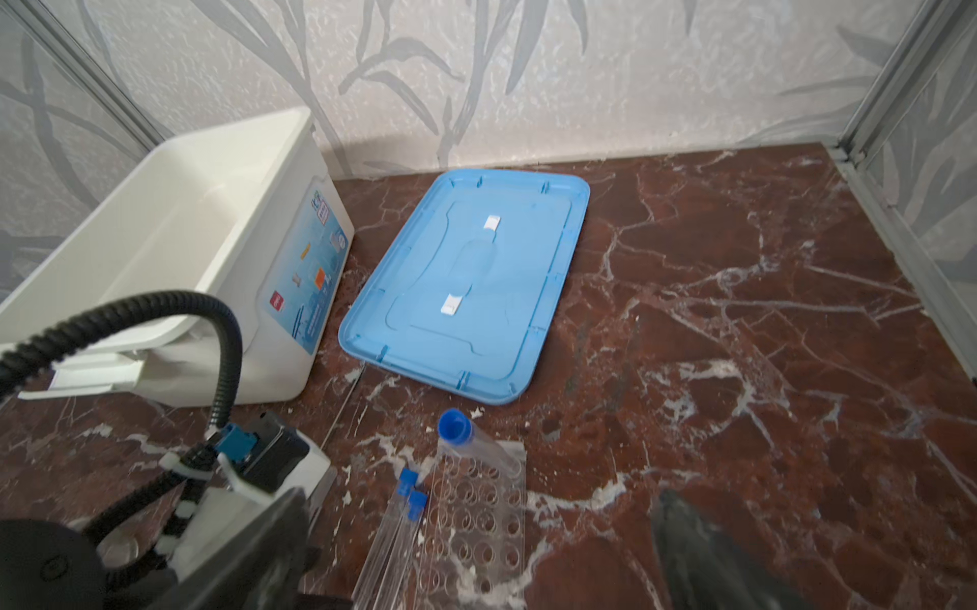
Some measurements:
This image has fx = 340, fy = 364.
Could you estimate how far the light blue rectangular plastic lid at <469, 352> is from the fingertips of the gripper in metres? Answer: Something like 0.287 m.
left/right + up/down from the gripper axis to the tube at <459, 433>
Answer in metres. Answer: You'd move 0.006 m left and 0.047 m down.
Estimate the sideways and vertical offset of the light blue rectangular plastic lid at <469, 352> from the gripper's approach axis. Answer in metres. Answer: Go 0.003 m left and 0.126 m down.
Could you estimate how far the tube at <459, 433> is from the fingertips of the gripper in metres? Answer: Something like 0.085 m.
